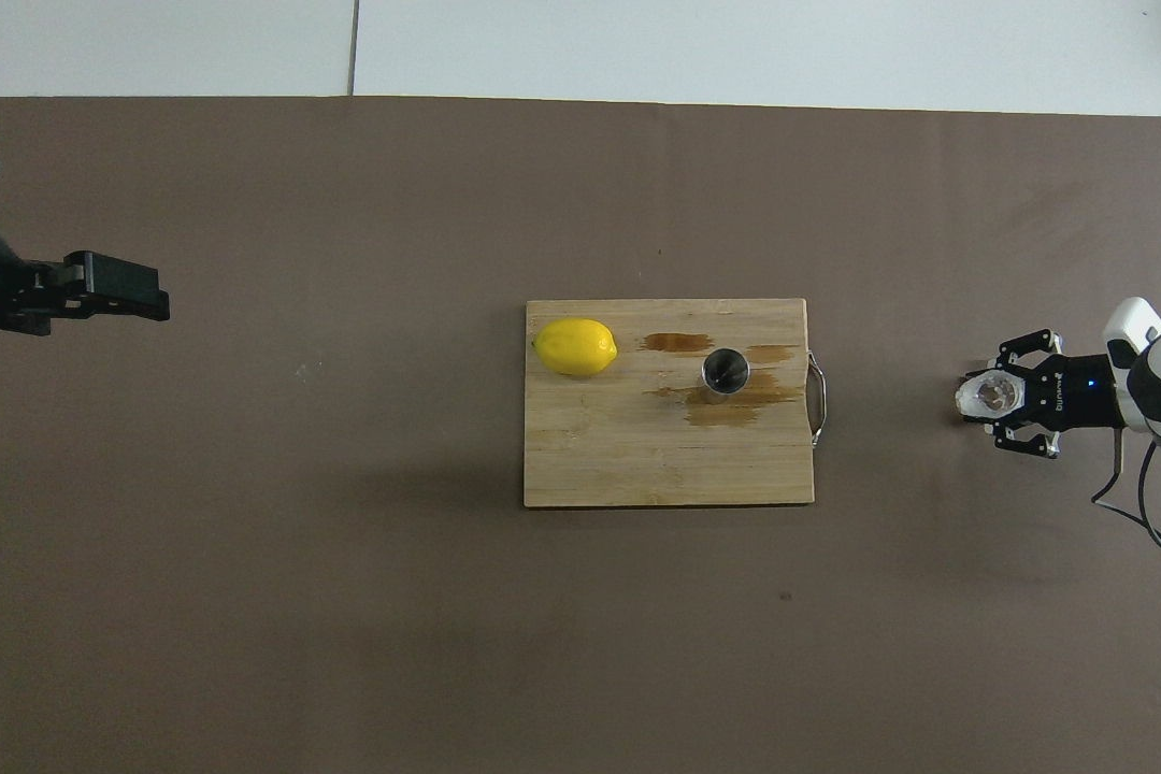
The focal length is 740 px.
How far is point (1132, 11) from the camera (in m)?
0.967
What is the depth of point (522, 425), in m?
0.862
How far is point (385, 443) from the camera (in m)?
0.864
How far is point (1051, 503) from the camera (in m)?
0.862
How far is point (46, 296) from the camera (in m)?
0.463
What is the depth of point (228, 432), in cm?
85.8
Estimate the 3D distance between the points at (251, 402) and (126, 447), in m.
0.150
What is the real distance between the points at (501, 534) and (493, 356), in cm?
21.2
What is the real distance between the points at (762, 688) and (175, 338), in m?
0.806
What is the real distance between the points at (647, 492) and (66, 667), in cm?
67.8
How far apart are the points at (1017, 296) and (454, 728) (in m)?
0.831
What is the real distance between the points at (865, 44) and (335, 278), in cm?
73.1
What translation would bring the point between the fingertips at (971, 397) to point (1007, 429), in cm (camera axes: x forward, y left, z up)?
-5.0, -1.9, -3.5
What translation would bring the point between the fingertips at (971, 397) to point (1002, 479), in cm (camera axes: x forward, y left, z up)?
-0.6, -3.4, -9.7
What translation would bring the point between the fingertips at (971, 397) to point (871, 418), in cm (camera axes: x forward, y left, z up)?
0.8, 11.6, -2.6
